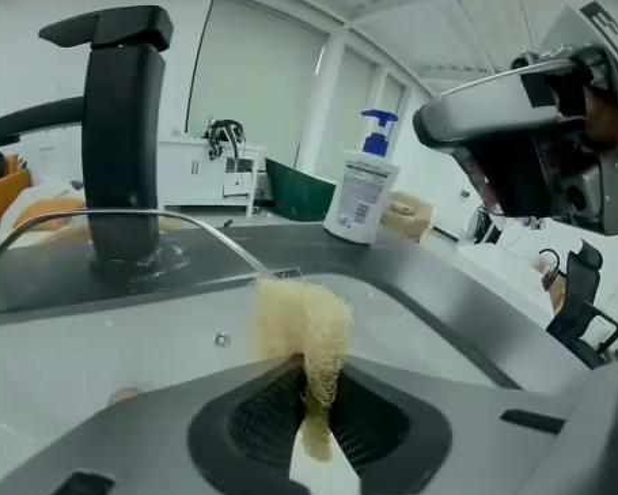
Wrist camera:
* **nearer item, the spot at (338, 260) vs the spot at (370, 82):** spot at (338, 260)
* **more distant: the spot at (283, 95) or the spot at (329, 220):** spot at (283, 95)
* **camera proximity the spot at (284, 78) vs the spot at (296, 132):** spot at (284, 78)
